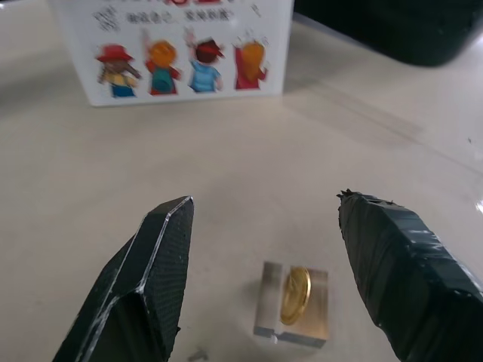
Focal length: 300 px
the depth at the gold coin (inches)? A rough figure will do.

5

Figure out the length of the gold coin. Report lengths in inches. A rough figure will do.

1

